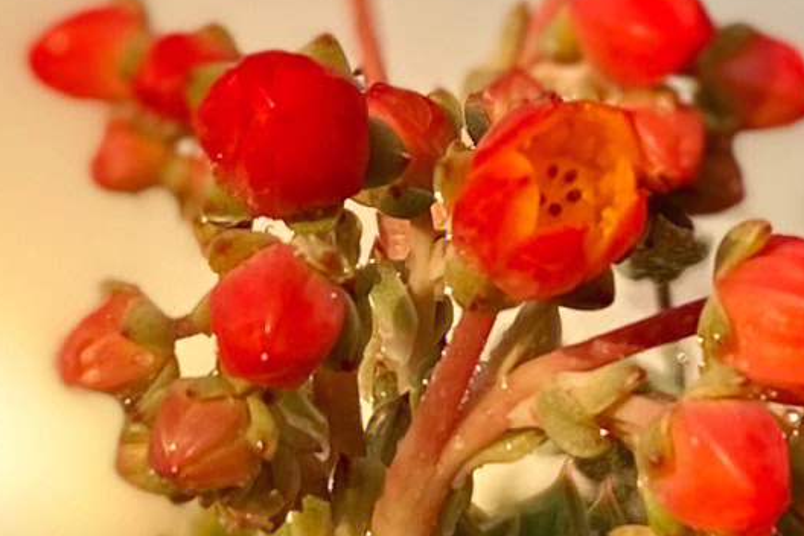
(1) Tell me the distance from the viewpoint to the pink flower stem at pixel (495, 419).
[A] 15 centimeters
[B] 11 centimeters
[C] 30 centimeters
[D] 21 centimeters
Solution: A
